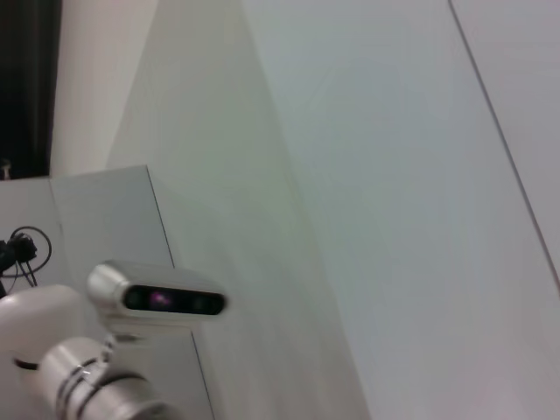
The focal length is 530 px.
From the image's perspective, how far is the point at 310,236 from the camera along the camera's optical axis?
1.23m

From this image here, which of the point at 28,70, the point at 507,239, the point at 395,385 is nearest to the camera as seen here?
the point at 507,239

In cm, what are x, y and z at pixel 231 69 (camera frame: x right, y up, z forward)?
(-15.4, 40.2, 150.6)

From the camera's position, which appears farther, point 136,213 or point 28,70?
point 28,70

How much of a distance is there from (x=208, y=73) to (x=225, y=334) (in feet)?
2.88

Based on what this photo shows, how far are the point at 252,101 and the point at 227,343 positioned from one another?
87.0 cm

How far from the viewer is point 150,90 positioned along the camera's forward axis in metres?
2.29

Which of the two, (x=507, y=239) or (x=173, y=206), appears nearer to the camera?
(x=507, y=239)

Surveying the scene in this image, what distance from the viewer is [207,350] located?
2058mm

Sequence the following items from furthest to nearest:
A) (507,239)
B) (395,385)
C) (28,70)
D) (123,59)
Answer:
1. (28,70)
2. (123,59)
3. (395,385)
4. (507,239)

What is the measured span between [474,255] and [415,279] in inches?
4.48

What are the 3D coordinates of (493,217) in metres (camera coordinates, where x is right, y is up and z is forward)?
(0.233, -0.007, 0.599)

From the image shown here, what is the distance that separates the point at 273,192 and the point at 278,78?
0.42 m

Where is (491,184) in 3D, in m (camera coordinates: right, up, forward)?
(0.229, 0.030, 0.596)

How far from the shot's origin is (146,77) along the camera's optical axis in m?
2.32

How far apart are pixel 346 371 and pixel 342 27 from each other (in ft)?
2.40

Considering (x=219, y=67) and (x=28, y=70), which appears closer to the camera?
(x=219, y=67)

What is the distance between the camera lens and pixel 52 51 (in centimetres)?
557.0

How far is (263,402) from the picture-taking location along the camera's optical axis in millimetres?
1612

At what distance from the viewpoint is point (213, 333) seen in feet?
6.47

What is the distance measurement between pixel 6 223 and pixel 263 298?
132.3 centimetres

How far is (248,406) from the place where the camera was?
5.722ft

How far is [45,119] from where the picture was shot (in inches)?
255.79
